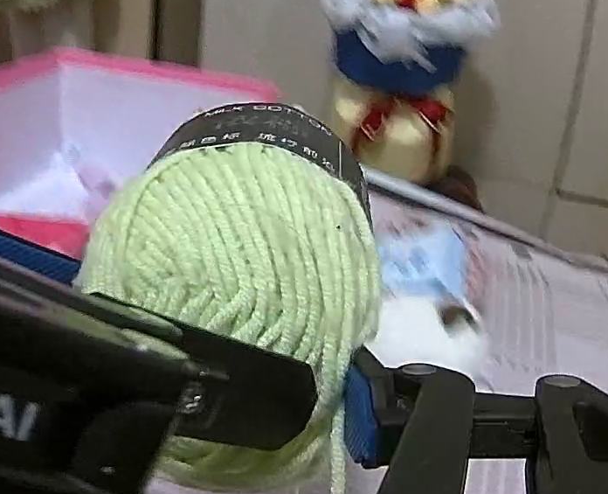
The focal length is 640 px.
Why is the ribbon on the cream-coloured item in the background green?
The ribbon isn't green; it is red.
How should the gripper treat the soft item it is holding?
Squeeze it gently and keep the loose strand from snagging on the jaws.
Is the point at 431,323 at less than 6 inches from the camera?
Nope.
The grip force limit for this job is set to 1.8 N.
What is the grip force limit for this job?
1.8 N
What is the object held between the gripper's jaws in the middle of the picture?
It is a ball of yarn with a paper label around it.
